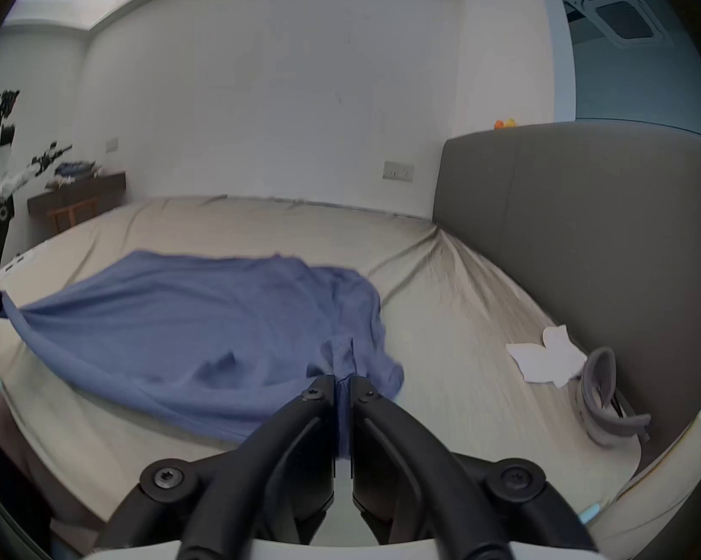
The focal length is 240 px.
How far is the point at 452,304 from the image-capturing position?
1.599 feet

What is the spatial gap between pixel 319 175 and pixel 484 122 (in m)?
0.933

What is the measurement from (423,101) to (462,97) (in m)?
0.233

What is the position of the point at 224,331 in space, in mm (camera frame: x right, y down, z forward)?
(-184, 76, 318)

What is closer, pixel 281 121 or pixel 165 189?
pixel 281 121

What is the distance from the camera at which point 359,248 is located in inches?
28.76

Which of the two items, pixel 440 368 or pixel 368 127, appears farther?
pixel 368 127

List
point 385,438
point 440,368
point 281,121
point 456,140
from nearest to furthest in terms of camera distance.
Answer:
point 385,438 → point 440,368 → point 456,140 → point 281,121

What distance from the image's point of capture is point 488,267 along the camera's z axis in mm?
724

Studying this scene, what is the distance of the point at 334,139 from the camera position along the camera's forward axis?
48.08 inches

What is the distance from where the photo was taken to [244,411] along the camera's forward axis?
0.188 meters

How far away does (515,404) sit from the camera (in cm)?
25.6

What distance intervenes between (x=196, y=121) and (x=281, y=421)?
1748mm

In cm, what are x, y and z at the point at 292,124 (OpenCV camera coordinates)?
(-32.5, -88.6, 117.3)

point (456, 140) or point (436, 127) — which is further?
point (436, 127)

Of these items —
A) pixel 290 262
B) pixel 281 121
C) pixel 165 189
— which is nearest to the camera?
pixel 290 262

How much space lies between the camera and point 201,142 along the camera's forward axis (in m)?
1.174

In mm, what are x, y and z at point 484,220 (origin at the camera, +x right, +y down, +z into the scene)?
(503, -220, 800)

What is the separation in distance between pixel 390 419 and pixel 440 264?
2.222 ft

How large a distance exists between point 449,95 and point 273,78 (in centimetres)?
103.8

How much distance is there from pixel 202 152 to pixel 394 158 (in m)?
1.198

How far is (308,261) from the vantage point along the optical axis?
60.4cm

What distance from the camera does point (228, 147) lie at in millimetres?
1208
